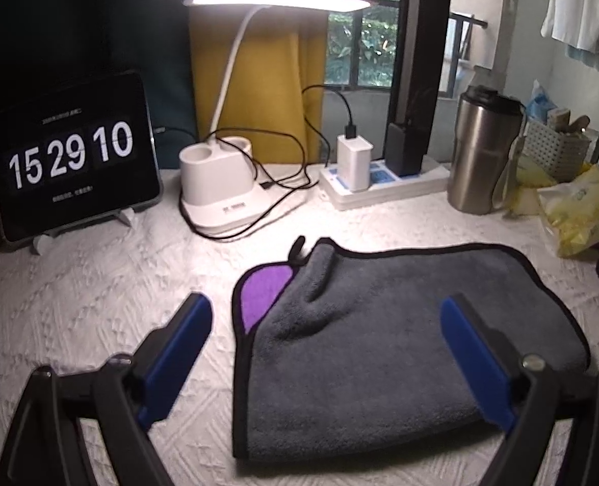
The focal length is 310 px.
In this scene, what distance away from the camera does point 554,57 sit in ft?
4.84

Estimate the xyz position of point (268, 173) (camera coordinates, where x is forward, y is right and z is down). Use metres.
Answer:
(0.438, -0.045, -0.098)

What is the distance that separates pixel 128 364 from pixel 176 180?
1.307 feet

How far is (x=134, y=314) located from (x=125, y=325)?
0.01m

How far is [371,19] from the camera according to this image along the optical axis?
158.5cm

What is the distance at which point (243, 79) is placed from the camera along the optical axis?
0.33 meters

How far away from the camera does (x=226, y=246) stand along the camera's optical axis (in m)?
0.33

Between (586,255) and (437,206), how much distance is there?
24.1cm

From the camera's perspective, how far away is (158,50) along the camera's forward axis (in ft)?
1.04

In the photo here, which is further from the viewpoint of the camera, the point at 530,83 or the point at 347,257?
the point at 530,83

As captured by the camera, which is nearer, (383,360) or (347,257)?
(383,360)

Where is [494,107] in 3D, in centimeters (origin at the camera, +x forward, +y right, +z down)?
(28.4, 22.3, -15.3)

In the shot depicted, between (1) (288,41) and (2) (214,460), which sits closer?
(2) (214,460)

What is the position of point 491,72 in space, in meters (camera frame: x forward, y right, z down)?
(1.665, 1.351, -1.189)

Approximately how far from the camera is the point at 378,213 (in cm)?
38.2

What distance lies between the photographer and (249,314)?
26.2 centimetres

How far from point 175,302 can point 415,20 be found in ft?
1.78

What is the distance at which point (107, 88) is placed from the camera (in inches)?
12.46

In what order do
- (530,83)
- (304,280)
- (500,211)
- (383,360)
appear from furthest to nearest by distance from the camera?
(530,83) → (500,211) → (304,280) → (383,360)

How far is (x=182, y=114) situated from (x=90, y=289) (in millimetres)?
260

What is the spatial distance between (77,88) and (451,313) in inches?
18.10

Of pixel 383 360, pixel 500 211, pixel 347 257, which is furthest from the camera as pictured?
pixel 500 211

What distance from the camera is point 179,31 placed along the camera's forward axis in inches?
12.00
